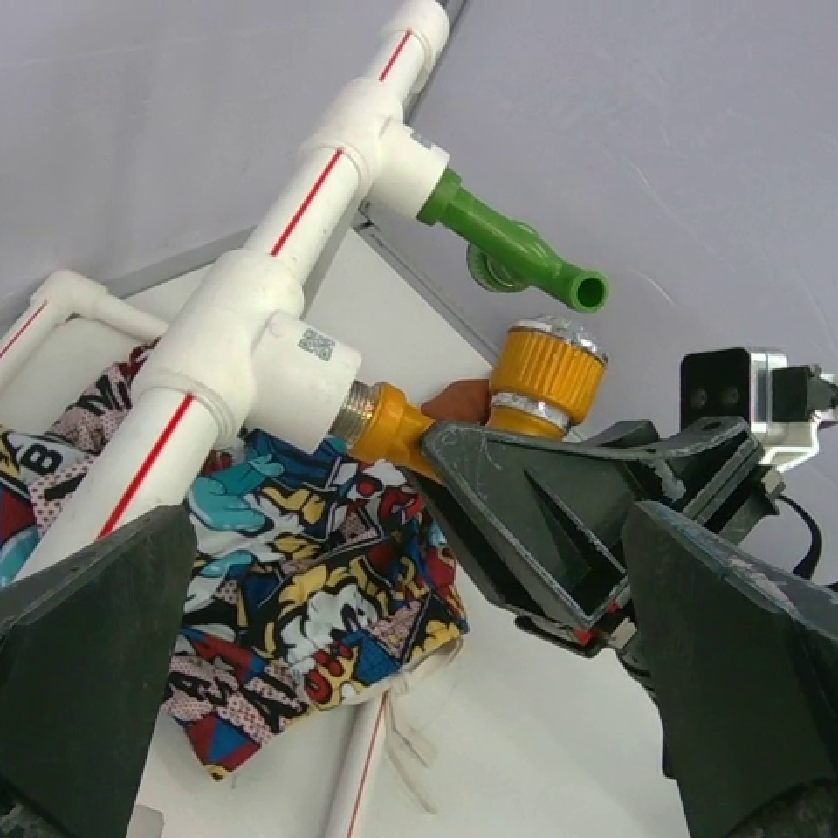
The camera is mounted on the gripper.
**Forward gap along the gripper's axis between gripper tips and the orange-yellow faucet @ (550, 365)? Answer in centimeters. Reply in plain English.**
Looking down the gripper's axis, the fingertips are behind the orange-yellow faucet @ (550, 365) by 10.3 cm.

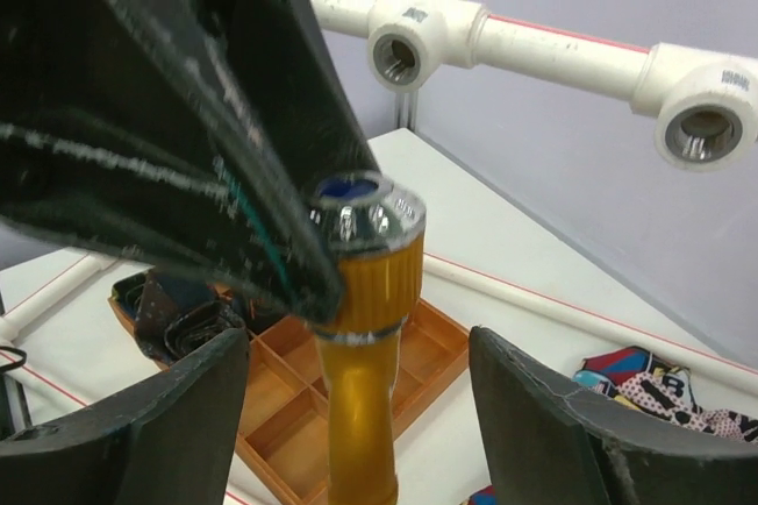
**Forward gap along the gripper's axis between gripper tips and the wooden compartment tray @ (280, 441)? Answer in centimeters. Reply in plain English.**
Looking down the gripper's axis, the fingertips are behind the wooden compartment tray @ (280, 441) by 11.4 cm.

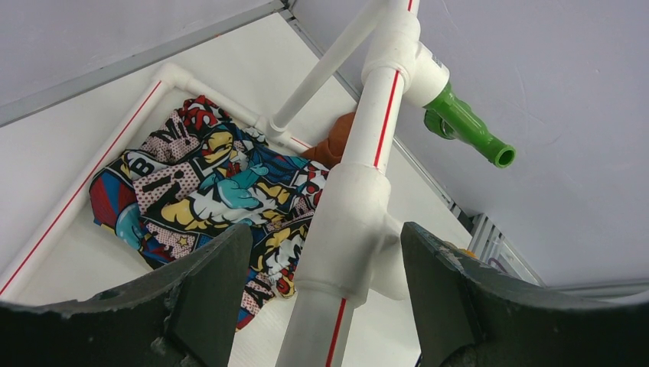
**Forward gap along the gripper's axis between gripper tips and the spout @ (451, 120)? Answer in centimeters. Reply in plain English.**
Looking down the gripper's axis, the fingertips are behind the spout @ (451, 120) by 12.9 cm.

